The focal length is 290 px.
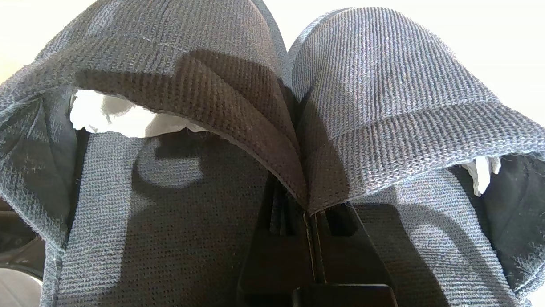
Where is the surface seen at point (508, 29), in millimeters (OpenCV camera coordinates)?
(306, -161, 369)

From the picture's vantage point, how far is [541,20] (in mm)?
365

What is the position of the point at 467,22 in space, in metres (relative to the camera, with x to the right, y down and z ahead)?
(0.253, -0.169, 0.368)

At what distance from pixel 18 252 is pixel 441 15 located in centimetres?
51.7

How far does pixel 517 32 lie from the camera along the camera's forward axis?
1.217ft

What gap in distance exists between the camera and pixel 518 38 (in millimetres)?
373

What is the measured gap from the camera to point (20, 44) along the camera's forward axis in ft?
1.289

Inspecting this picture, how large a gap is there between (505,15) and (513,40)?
3.6cm

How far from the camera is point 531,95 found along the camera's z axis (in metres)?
0.400

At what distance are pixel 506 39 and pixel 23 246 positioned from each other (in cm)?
58.3

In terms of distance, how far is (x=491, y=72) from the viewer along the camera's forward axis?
0.390m

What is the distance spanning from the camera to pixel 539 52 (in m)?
0.379

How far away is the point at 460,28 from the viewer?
37.1 cm

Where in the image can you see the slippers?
[273,108]
